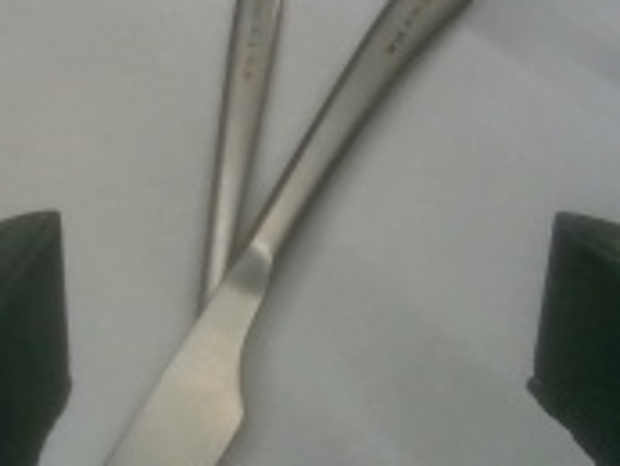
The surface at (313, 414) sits 18 cm from the camera.
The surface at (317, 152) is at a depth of 20 cm.
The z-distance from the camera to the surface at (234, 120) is 20 cm.
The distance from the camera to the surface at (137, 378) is 18 cm.
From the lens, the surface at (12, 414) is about 8 cm away.
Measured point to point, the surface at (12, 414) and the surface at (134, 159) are 13 cm apart.
